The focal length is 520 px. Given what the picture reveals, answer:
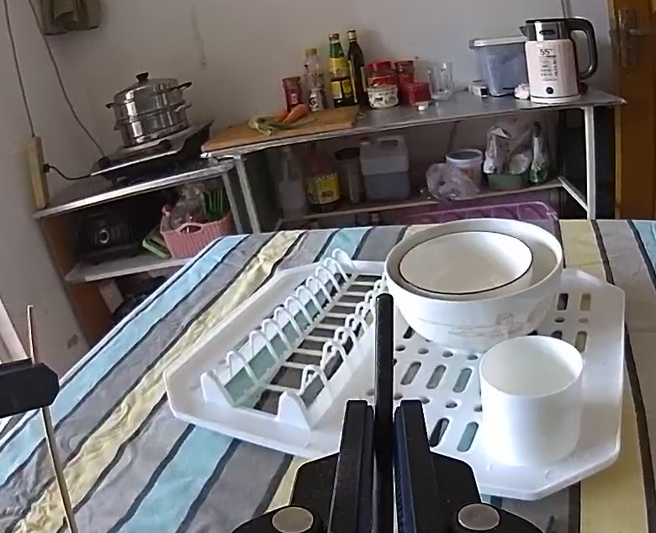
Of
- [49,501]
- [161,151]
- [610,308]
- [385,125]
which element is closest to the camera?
[49,501]

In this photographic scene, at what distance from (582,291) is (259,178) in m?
1.241

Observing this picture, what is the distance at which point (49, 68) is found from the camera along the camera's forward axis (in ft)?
5.221

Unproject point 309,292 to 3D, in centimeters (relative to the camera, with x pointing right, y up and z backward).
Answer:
(-1.9, -2.7, -53.9)

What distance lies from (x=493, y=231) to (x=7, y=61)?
1.654 metres

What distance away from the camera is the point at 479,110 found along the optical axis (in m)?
1.348

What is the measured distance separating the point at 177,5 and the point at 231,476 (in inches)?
70.26

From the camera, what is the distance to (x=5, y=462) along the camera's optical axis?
414mm

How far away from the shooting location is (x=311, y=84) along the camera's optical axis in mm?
1721

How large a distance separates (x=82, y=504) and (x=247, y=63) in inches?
65.55

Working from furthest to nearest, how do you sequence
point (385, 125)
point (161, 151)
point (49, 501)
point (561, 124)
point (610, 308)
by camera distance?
1. point (561, 124)
2. point (161, 151)
3. point (385, 125)
4. point (610, 308)
5. point (49, 501)

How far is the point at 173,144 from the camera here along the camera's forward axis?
147.7 centimetres

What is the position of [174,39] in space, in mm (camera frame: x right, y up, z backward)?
(-579, 834, -1730)

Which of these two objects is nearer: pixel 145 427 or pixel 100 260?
pixel 145 427

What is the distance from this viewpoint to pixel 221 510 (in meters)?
0.333

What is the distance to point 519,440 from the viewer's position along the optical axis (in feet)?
0.962

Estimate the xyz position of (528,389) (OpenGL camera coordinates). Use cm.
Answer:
(13.1, -8.1, -31.7)

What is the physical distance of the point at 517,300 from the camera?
1.206 ft

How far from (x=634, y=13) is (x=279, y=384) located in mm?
1455

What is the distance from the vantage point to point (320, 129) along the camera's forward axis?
54.18 inches

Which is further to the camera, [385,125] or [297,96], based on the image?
[297,96]

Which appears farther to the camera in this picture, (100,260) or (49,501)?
(100,260)

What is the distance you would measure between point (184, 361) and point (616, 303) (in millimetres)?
421
